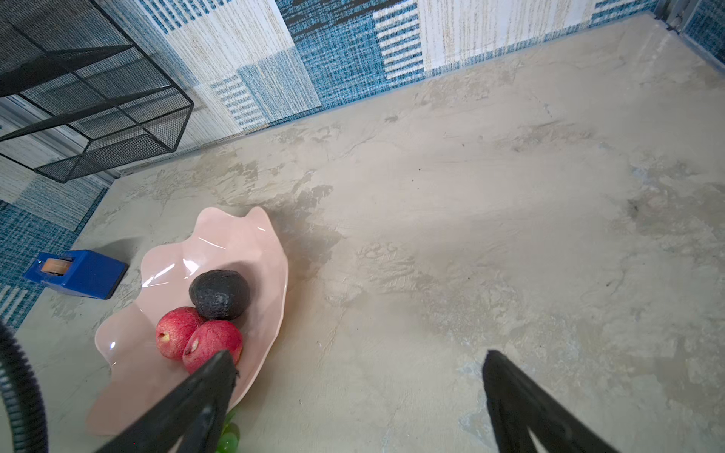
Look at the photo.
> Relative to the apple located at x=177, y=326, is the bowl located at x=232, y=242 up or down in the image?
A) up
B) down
A)
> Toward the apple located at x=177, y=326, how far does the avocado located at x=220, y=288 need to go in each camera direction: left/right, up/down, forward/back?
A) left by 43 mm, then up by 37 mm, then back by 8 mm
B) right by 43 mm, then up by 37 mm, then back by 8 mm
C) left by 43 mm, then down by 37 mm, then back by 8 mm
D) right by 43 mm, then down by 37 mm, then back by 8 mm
C)
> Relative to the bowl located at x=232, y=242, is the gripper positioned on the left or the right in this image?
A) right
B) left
A)
